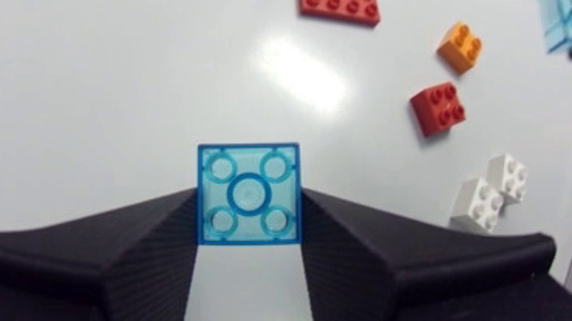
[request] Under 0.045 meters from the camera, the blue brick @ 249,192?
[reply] No
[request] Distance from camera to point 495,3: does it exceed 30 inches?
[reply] No
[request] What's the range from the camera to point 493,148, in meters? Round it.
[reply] Approx. 0.27 meters
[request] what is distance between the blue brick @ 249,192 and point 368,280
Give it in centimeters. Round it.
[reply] Approx. 6 centimeters
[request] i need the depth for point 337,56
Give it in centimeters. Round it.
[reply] Approx. 24 centimeters
